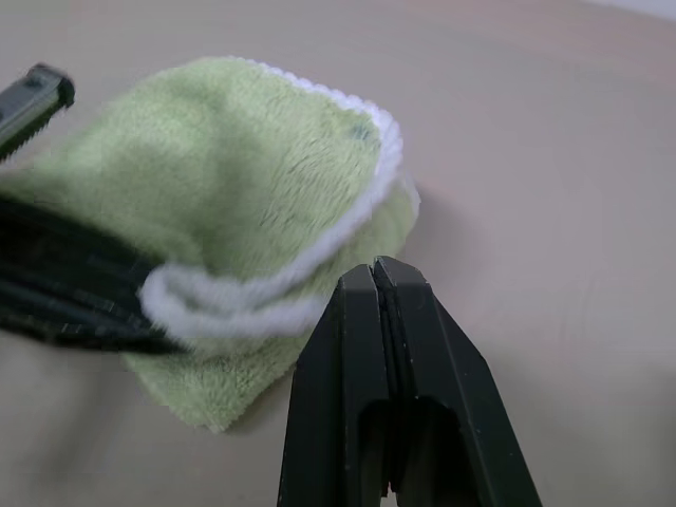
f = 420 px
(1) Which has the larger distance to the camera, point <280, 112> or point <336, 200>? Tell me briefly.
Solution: It would be point <280, 112>.
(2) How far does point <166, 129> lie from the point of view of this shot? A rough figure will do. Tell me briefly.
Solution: It's roughly 15cm from the lens.
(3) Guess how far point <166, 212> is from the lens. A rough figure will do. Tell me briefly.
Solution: Approximately 14cm.
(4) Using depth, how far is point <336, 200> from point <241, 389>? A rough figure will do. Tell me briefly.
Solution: I get 6cm.
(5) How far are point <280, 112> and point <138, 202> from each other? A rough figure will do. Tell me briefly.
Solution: My estimate is 6cm.
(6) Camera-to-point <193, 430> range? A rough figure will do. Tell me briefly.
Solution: Estimated at 13cm.
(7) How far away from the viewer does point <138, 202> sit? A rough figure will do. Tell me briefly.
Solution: Maybe 14cm.
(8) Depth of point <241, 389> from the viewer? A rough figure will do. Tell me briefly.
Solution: About 12cm from the camera.
